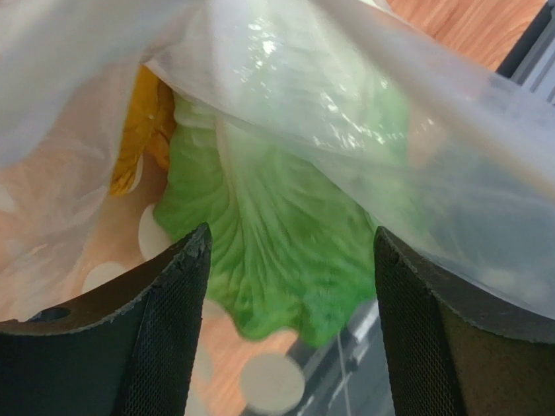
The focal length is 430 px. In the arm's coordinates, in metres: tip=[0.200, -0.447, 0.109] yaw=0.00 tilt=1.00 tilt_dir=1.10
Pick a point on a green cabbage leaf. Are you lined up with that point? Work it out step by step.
Green cabbage leaf: pixel (283, 228)
Spot straight below the gripper: (247, 226)
Offset right in the image ≈ 0.013 m
Offset up in the image ≈ -0.001 m
Image right, in the arm's axes = (cos(yaw), sin(yaw)) = (cos(0.00), sin(0.00)) = (1.000, 0.000)
Image up, in the arm's axes = (-sin(yaw), cos(yaw)) = (0.000, 1.000)
Move = offset right · image right + offset up · image up = 0.013 · (1.000, 0.000) + (-0.001) · (0.000, 1.000) = (0.013, -0.001) m
Goal = tip + move = (0.200, -0.447) + (0.013, -0.001) = (0.213, -0.448) m
Distance to move = √(0.013² + (-0.001)²) = 0.013 m
Lined up (within 0.02 m)? 0.013 < 0.02, so yes
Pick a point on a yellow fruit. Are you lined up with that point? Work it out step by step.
Yellow fruit: pixel (145, 129)
Spot straight below the gripper: (247, 226)
Offset right in the image ≈ -0.029 m
Offset up in the image ≈ 0.041 m
Image right, in the arm's axes = (cos(yaw), sin(yaw)) = (cos(0.00), sin(0.00)) = (1.000, 0.000)
Image up, in the arm's axes = (-sin(yaw), cos(yaw)) = (0.000, 1.000)
Move = offset right · image right + offset up · image up = -0.029 · (1.000, 0.000) + 0.041 · (0.000, 1.000) = (-0.029, 0.041) m
Goal = tip + move = (0.200, -0.447) + (-0.029, 0.041) = (0.171, -0.406) m
Distance to move = √((-0.029)² + 0.041²) = 0.050 m
Lined up (within 0.02 m)? 0.050 ≥ 0.02, so no
